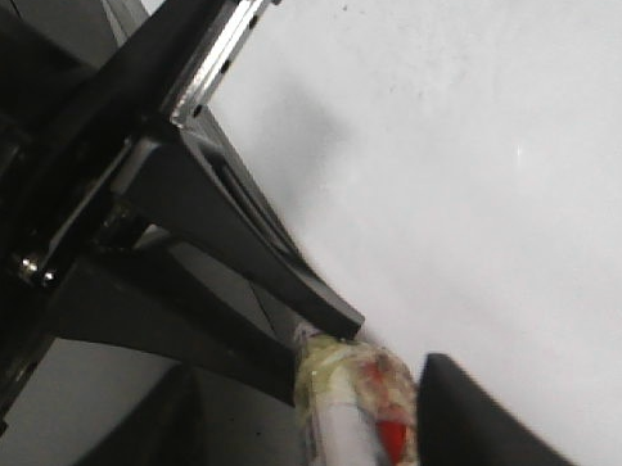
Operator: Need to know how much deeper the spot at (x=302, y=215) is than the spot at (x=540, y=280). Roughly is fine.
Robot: by 3 inches
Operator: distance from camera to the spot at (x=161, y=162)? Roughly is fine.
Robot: 6 inches.
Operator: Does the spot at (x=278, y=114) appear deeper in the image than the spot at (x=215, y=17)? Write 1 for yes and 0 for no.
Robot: 1
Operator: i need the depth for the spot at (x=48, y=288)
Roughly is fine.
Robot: Around 6 inches.
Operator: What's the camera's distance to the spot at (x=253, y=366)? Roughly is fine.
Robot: 6 inches from the camera.
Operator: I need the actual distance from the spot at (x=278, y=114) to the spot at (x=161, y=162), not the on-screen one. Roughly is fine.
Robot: Best guess: 6 inches.
